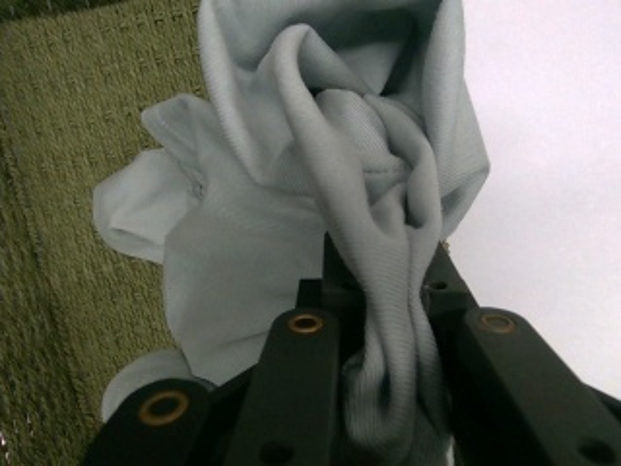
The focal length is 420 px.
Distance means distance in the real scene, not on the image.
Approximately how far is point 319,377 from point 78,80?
30.5 cm

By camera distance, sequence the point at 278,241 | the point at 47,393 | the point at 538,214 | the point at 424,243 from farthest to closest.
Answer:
1. the point at 538,214
2. the point at 47,393
3. the point at 278,241
4. the point at 424,243

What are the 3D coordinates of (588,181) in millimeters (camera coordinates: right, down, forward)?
(209, -39, 302)

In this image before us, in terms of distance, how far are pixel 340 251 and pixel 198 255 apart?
9.8 cm

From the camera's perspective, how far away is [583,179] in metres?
0.30

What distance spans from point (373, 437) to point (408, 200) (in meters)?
0.05

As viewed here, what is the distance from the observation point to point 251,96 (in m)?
0.14

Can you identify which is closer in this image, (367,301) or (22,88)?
(367,301)

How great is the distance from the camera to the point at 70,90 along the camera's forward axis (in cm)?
29.2

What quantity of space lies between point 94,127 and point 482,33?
0.912 ft

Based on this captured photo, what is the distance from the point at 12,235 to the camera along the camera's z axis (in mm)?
283

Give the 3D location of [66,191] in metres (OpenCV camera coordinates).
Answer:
(-0.167, -0.029, 0.299)

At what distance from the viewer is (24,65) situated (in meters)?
0.29

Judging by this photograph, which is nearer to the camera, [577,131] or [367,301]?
[367,301]

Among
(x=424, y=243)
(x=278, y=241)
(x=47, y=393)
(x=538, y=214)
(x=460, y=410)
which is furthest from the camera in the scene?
(x=538, y=214)

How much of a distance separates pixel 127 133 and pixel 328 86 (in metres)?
0.20

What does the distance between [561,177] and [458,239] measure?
90 mm

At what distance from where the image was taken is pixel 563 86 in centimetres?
29.5

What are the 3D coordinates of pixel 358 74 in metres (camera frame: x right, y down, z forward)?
(0.017, -0.056, 0.148)

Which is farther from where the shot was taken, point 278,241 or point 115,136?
point 115,136

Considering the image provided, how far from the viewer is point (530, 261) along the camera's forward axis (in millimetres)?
309

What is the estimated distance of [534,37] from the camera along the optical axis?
0.29 metres

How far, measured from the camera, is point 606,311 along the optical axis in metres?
0.31
